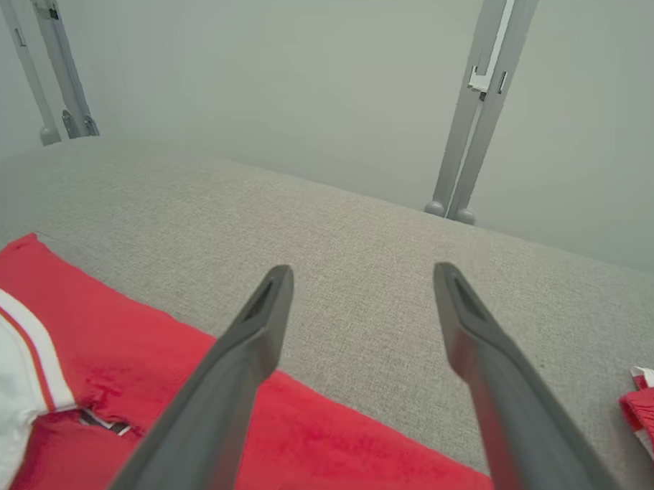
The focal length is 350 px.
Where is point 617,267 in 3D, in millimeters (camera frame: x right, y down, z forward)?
(342, 27, 389)

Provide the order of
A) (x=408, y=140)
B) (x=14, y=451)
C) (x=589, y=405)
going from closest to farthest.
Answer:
(x=14, y=451), (x=589, y=405), (x=408, y=140)

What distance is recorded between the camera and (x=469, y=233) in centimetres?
41.9

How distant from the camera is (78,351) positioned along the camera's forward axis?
0.23m

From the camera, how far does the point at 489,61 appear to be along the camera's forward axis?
1.863 feet

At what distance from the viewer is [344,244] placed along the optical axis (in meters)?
0.37

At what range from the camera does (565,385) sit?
0.821 ft

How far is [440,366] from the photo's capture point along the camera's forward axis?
258 millimetres

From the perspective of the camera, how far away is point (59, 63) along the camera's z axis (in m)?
0.93

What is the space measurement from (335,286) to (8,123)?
0.95 m

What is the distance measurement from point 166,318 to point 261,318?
0.21 metres

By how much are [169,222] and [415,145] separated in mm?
493

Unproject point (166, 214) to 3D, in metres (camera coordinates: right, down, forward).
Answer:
(-0.174, -0.033, 0.394)

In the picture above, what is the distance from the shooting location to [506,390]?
66 millimetres

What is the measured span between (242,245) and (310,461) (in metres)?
0.22

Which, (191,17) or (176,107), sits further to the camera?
(176,107)

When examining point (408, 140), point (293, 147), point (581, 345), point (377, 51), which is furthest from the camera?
point (293, 147)

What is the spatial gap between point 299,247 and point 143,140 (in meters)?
0.39

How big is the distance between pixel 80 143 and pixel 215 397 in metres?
0.63

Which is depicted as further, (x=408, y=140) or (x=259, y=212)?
(x=408, y=140)

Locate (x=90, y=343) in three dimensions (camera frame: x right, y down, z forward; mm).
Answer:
(-154, 64, 237)

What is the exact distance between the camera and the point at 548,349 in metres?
0.28

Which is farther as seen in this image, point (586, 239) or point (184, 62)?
point (184, 62)
